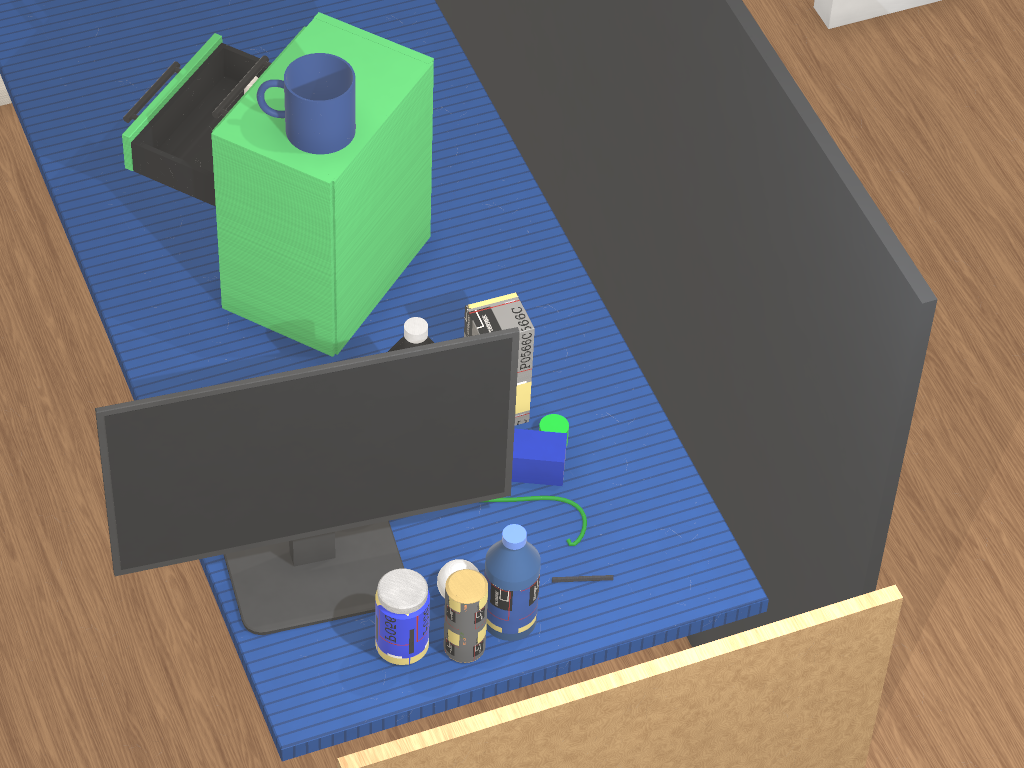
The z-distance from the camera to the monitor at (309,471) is 3.66 metres.
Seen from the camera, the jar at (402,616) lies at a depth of 3.65 metres.
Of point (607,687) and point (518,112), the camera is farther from point (518,112).
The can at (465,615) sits 3.65 metres from the camera.
